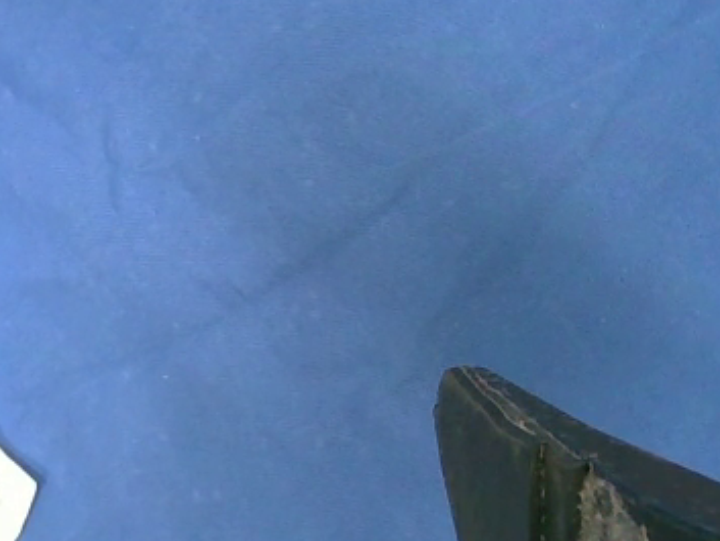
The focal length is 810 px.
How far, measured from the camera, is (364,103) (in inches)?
9.37

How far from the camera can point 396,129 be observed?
0.237m

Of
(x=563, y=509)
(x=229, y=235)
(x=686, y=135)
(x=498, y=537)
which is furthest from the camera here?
(x=229, y=235)

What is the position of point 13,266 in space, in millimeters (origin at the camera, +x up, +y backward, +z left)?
(1, -258, 117)

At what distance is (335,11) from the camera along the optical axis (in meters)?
0.239

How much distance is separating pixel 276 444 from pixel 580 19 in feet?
0.487

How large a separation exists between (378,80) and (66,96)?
102 millimetres

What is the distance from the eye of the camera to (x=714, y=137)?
0.734 feet

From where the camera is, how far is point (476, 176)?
23.3 cm

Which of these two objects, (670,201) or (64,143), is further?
(64,143)

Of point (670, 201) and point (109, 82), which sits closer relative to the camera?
point (670, 201)

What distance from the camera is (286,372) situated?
0.244 m

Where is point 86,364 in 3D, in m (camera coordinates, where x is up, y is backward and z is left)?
(-0.031, -0.254, 0.090)

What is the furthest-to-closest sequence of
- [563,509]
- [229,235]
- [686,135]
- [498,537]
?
1. [229,235]
2. [686,135]
3. [498,537]
4. [563,509]

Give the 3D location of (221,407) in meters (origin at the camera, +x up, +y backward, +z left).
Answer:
(-0.043, -0.247, 0.043)

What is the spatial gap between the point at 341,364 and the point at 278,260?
0.120 ft

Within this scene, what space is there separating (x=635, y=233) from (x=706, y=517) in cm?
15.6

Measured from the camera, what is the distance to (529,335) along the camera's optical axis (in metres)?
0.232

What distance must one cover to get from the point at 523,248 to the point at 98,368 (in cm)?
13.7

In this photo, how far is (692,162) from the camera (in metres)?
0.225

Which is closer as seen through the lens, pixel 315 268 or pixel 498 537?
pixel 498 537

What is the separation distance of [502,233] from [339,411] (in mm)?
70

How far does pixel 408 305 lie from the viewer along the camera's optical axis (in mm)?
237
